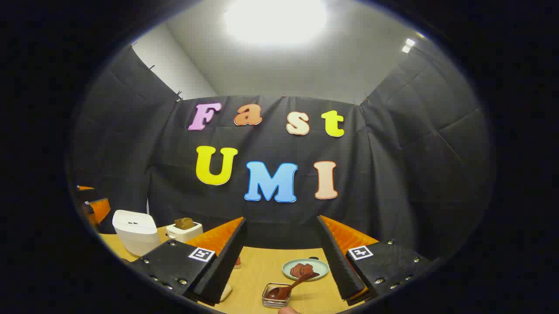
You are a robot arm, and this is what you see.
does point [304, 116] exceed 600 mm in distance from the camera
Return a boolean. True
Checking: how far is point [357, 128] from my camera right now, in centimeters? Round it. 107 cm.
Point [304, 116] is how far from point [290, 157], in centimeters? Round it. 42 cm.
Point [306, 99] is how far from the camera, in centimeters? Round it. 119 cm.
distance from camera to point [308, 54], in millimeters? 1511 mm.
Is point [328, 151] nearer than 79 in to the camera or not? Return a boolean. True
